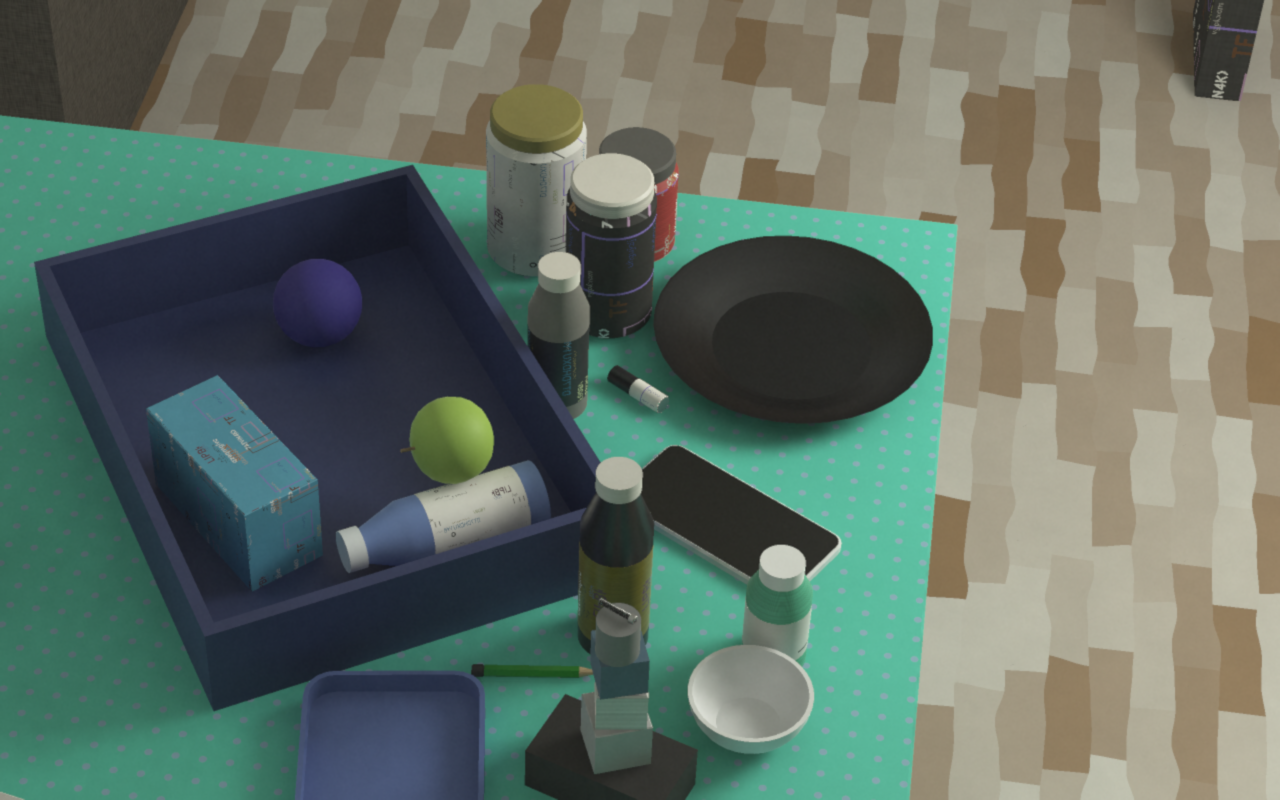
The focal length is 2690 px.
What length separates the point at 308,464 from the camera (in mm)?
1950

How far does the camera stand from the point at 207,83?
3436 mm

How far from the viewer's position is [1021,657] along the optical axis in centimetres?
278.0

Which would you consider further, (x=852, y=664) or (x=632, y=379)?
(x=632, y=379)

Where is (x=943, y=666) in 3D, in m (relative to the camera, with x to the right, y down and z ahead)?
(0.312, 0.274, 2.767)

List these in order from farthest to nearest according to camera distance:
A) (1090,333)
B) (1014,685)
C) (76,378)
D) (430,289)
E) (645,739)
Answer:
(1090,333) → (1014,685) → (430,289) → (76,378) → (645,739)

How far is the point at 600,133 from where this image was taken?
11.117ft

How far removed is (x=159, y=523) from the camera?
1.80 metres

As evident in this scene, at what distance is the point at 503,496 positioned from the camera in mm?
1871

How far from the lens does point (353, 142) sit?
132.24 inches

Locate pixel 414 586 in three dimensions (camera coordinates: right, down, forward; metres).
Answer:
(-0.150, 0.124, 1.790)

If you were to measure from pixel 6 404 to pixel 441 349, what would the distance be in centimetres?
32.5

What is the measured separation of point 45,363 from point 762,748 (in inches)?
25.43

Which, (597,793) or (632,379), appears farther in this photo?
(632,379)

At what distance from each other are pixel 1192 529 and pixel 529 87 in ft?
3.81

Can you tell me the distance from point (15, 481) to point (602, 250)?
0.46 m

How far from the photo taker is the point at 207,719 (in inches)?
70.07
